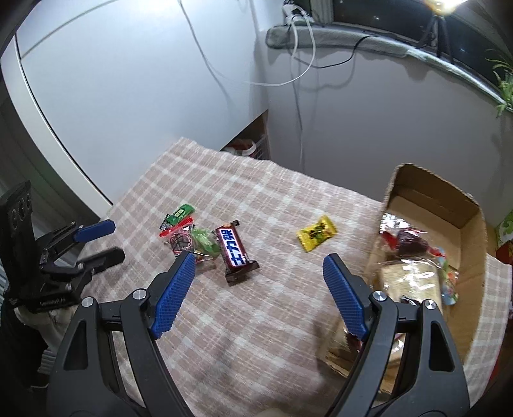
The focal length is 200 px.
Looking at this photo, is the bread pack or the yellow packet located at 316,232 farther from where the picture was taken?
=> The yellow packet.
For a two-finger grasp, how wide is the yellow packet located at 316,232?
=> Around 2.6cm.
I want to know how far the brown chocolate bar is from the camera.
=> Around 22.0cm.
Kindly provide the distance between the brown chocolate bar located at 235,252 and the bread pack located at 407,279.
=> Around 19.3cm.
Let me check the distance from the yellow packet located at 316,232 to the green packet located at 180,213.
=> Around 19.2cm.
